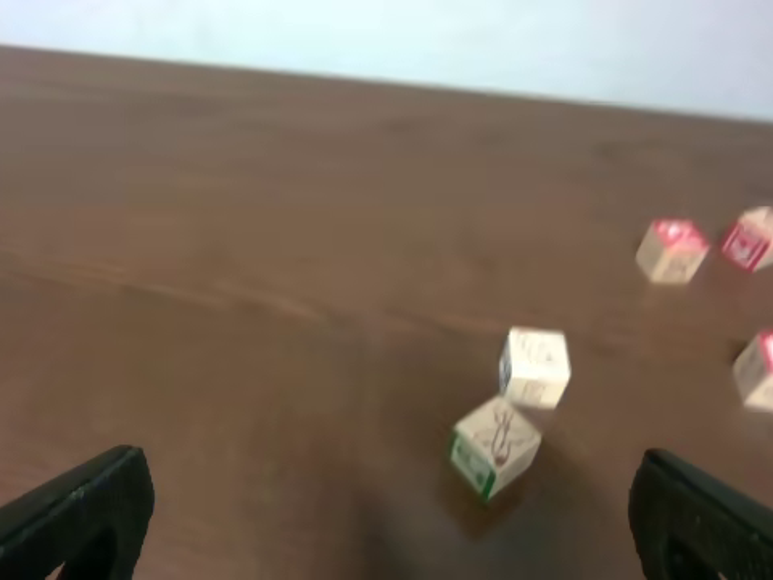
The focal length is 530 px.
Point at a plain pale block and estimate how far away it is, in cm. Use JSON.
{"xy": [535, 366], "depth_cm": 27.3}
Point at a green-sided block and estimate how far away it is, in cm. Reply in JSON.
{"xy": [495, 447], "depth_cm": 23.8}
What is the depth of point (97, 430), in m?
0.27
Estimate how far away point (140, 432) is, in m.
0.27
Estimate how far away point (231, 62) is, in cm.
62.3
